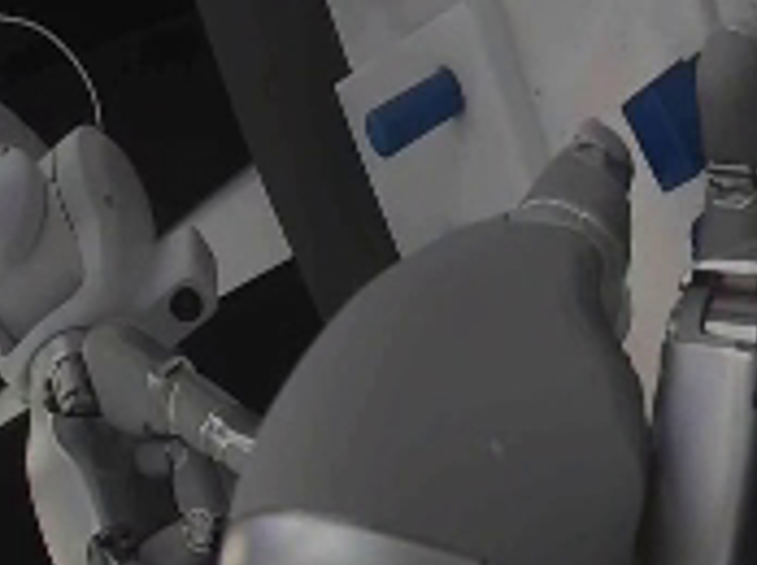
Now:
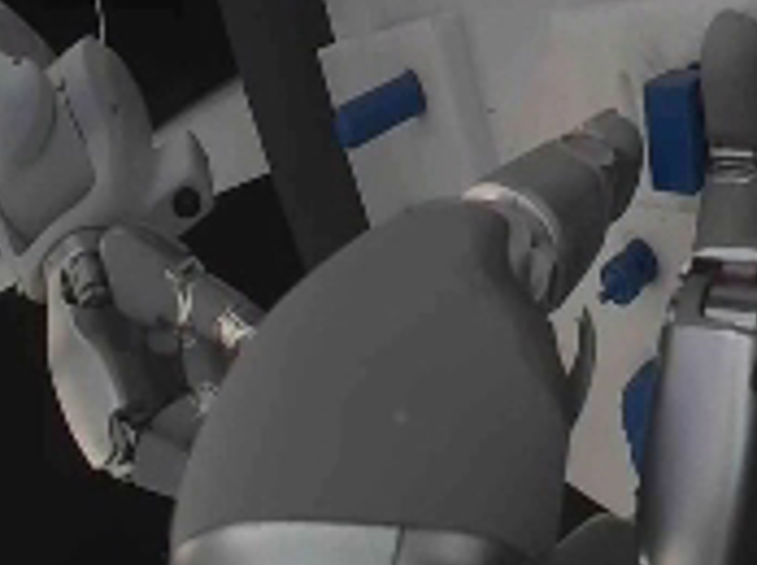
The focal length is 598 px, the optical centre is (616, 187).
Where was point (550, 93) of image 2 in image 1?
[608, 50]
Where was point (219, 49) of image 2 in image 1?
[229, 139]
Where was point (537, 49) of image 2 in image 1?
[590, 4]
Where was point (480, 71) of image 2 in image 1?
[523, 51]
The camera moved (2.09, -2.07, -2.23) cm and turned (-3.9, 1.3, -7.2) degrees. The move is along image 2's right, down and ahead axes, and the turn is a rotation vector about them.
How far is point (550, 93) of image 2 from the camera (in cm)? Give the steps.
Match in image 1: (608, 50)
Lens distortion: too large to triangulate
Estimated depth ≈ 20.1 cm
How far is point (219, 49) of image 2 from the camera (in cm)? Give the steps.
Match in image 1: (229, 139)
Lens distortion: too large to triangulate
Estimated depth ≈ 138.1 cm
